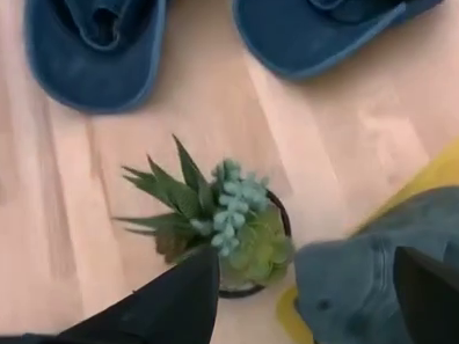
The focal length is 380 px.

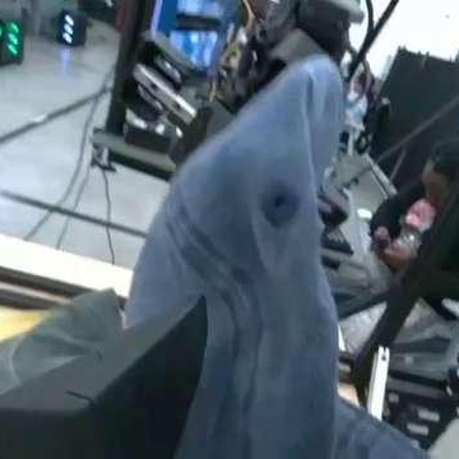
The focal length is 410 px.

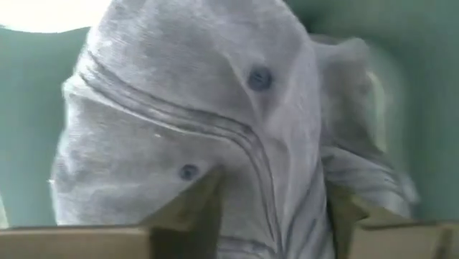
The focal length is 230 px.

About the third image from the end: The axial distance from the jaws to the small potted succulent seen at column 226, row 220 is 15.1 cm.
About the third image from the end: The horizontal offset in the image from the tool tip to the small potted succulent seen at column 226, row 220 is 4.1 cm left.
